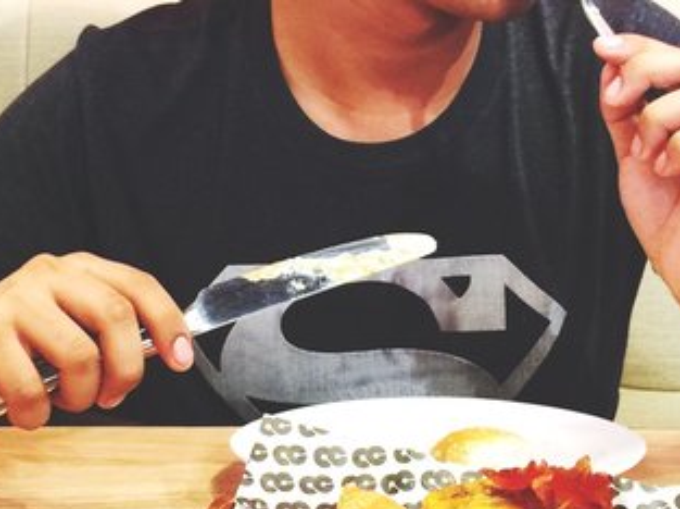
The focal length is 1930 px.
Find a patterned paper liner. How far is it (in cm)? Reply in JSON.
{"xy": [405, 473], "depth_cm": 90.0}
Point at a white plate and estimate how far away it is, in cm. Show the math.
Pixel: (466, 412)
Opposite edges: (240, 429), (644, 442)
Size in pixels = √((644 - 240)² + (442 - 429)²) = 404 px
Real size ≈ 20.5 cm
Depth = focal length × real size / size in pixels = 1930 × 20.5 / 404 = 97.9 cm
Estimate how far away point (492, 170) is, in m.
1.123
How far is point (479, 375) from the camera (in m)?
1.135
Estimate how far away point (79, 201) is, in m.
1.189
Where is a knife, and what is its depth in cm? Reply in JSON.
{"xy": [255, 294], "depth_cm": 95.0}
